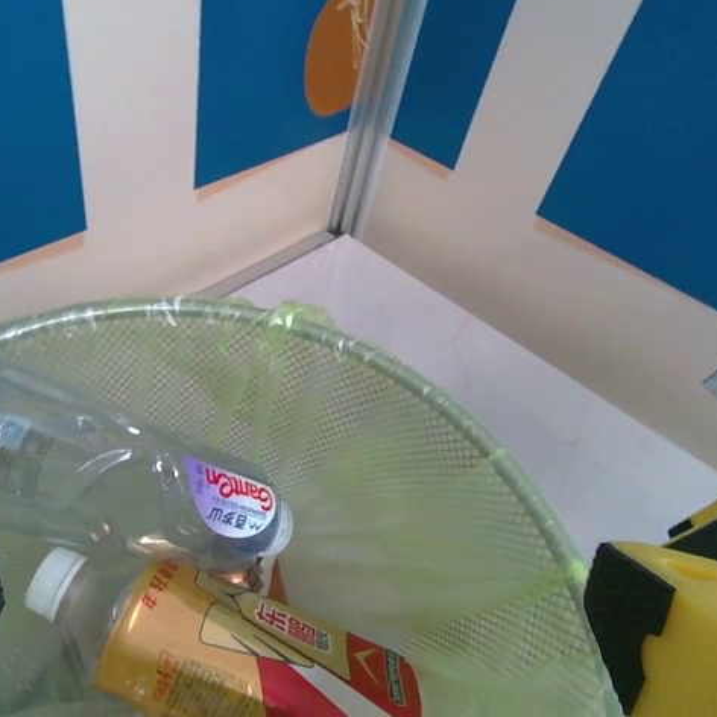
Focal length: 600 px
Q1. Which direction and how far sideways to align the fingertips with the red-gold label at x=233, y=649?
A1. Left: 22 mm

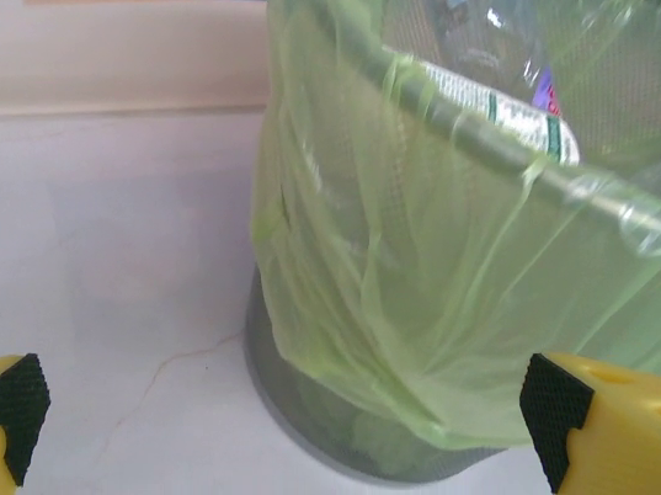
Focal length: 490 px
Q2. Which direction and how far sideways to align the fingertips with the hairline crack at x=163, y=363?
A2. Left: 82 mm

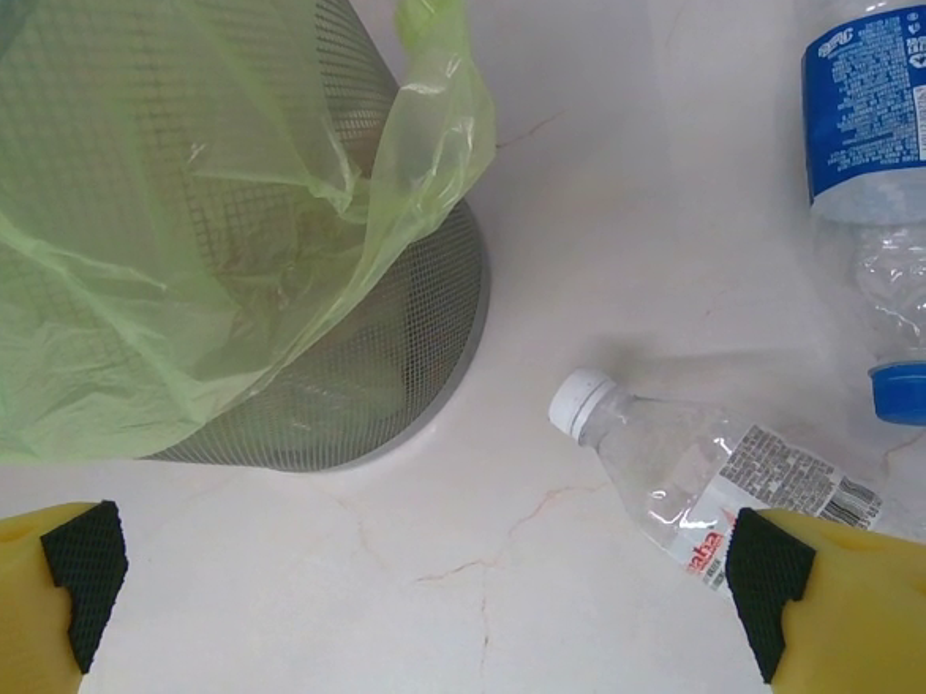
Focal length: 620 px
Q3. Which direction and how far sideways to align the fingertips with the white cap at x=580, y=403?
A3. Right: 68 mm

